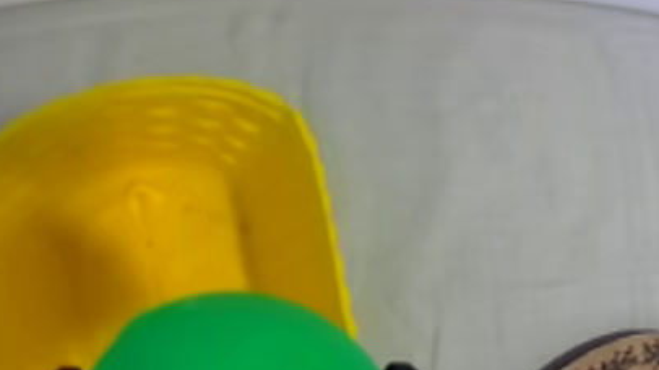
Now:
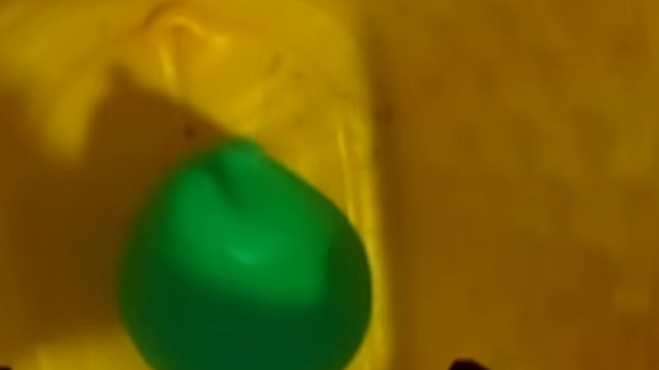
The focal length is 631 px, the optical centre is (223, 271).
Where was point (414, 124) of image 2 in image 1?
[255, 228]
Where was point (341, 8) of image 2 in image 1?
[216, 176]
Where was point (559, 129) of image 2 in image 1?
[294, 210]
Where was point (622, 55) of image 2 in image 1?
[299, 170]
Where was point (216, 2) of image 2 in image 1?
[157, 179]
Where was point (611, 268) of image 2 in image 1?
[320, 264]
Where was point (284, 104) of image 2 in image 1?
[193, 226]
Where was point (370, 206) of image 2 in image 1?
[241, 274]
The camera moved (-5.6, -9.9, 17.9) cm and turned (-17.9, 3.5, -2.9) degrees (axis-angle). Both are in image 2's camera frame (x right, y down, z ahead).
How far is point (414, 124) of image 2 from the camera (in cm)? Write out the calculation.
Same point in image 1: (255, 228)
Lens distortion: too large to triangulate
Depth: about 18.0 cm
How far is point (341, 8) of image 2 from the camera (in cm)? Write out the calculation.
Same point in image 1: (216, 176)
Lens distortion: too large to triangulate
Depth: about 17.3 cm
